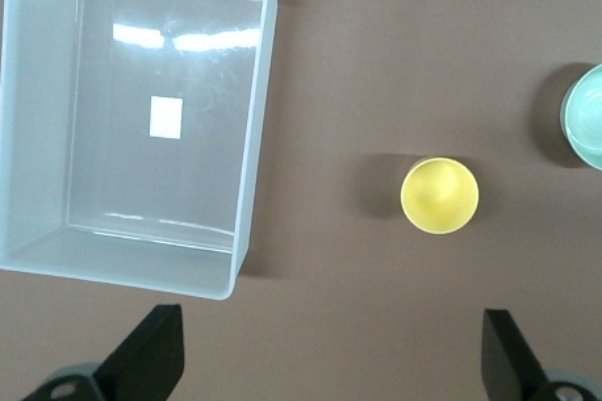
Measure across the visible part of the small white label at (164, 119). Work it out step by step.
Real size ≈ 4.5 cm
Endpoints: (164, 137), (166, 97)
Apparent size = sqrt((166 - 164)^2 + (137 - 97)^2) = 40 px
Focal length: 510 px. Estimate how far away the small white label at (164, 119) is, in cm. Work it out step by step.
Depth = focal length * real size / apparent size = 510 * 4.5 / 40 = 57.4 cm
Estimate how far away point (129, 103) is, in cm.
57.5
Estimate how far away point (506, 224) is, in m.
0.593
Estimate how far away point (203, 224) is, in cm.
59.2
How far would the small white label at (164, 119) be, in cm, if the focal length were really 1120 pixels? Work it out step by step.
Depth = focal length * real size / apparent size = 1120 * 4.5 / 40 = 126.0 cm
